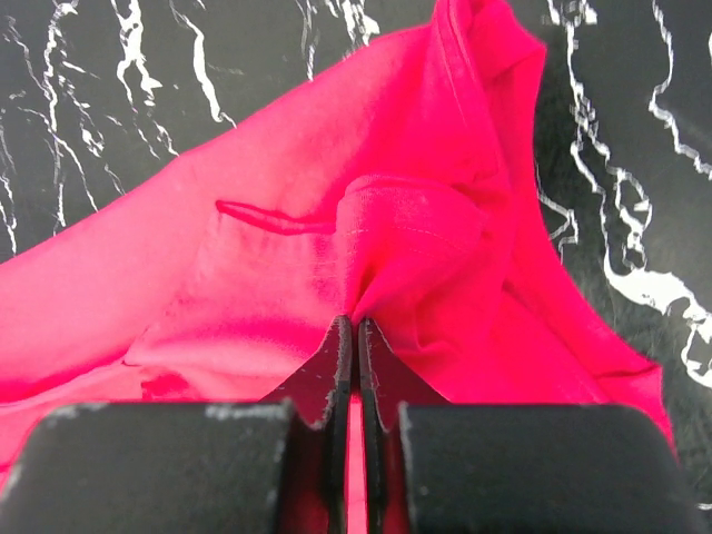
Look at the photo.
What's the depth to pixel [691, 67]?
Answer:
It's 17.4 cm away.
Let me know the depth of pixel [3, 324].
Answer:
About 28.0 cm from the camera.
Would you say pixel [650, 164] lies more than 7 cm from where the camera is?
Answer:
Yes
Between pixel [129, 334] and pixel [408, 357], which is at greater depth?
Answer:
Pixel [129, 334], by depth.
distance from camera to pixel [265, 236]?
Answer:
The camera is 21.2 cm from pixel [265, 236].
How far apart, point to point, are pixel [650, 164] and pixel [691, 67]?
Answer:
Roughly 4.0 cm.
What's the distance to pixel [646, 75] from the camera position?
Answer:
It's roughly 17.9 cm from the lens.
